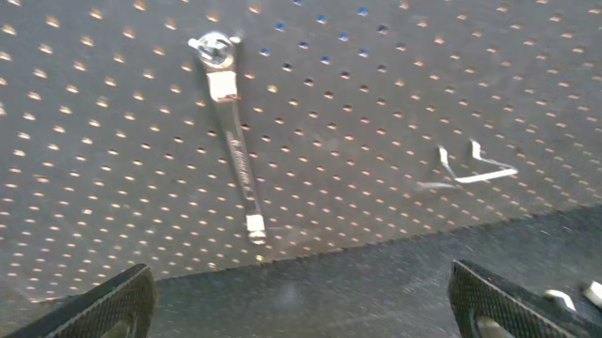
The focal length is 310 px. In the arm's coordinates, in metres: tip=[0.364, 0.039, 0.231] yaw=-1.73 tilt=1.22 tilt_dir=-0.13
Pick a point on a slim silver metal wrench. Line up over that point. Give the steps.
Slim silver metal wrench: at (237, 141)
Where the gripper would land: below the image
Offset right in the image ≈ -0.059 m
Offset up in the image ≈ 0.135 m
Image right, in the arm's axes = (cos(yaw), sin(yaw)) = (cos(-1.73), sin(-1.73)) = (-0.159, -0.987)
Image up, in the arm's axes = (-sin(yaw), cos(yaw)) = (0.987, -0.159)
Move = offset right × image right + offset up × image up = -0.059 × (-0.159, -0.987) + 0.135 × (0.987, -0.159) = (0.143, 0.037) m
New position = tip + move = (0.364, 0.039) + (0.143, 0.037) = (0.507, 0.076) m
Distance to move = √(0.143² + 0.037²) = 0.148 m
Lined up already (within 0.02 m)? 0.148 ≥ 0.02, so no
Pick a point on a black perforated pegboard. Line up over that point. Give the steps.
Black perforated pegboard: at (376, 103)
Where the gripper would land: below the image
Offset right in the image ≈ 0.048 m
Offset up in the image ≈ 0.155 m
Image right, in the arm's axes = (cos(yaw), sin(yaw)) = (cos(-1.73), sin(-1.73)) = (-0.159, -0.987)
Image up, in the arm's axes = (-sin(yaw), cos(yaw)) = (0.987, -0.159)
Move = offset right × image right + offset up × image up = 0.048 × (-0.159, -0.987) + 0.155 × (0.987, -0.159) = (0.145, -0.072) m
New position = tip + move = (0.364, 0.039) + (0.145, -0.072) = (0.509, -0.033) m
Distance to move = √(0.145² + (-0.072)²) = 0.162 m
Lined up already (within 0.02 m)? 0.162 ≥ 0.02, so no
